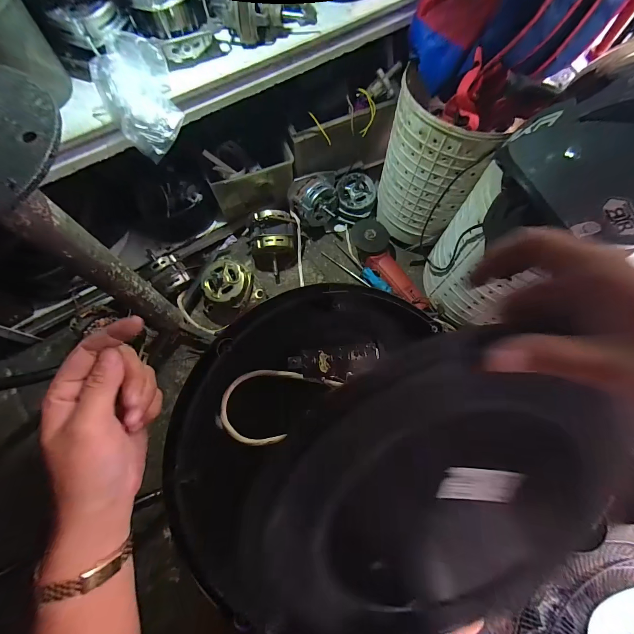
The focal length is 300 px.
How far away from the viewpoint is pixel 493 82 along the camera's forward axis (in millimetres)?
520

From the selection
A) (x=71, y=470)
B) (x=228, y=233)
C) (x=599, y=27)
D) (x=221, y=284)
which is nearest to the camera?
(x=71, y=470)

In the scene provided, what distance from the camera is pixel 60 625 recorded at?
19.7 cm

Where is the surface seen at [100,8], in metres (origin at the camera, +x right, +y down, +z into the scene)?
(-0.329, -0.469, 0.462)

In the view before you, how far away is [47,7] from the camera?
460mm

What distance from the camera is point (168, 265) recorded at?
0.746 meters

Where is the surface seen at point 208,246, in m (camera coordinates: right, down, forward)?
(-0.309, -0.199, 0.862)

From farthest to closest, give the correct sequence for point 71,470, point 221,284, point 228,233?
point 228,233 → point 221,284 → point 71,470

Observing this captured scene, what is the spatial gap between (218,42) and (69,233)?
45.9 cm

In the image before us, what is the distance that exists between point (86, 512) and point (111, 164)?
0.675 meters

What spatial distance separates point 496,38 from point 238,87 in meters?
0.427

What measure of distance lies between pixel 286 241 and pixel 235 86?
332 mm

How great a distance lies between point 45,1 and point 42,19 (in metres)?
0.024

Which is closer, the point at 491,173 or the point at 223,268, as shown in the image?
the point at 491,173

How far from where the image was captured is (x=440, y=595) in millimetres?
249

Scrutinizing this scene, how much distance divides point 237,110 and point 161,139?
30.5 cm

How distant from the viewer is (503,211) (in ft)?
1.584

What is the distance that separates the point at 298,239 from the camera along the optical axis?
2.741ft

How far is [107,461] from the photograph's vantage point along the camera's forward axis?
0.663 ft

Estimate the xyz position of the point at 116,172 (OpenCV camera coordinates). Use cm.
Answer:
(-42.4, -30.6, 64.2)

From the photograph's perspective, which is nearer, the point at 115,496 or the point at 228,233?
the point at 115,496

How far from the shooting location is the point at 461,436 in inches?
10.72

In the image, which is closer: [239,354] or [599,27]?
[239,354]
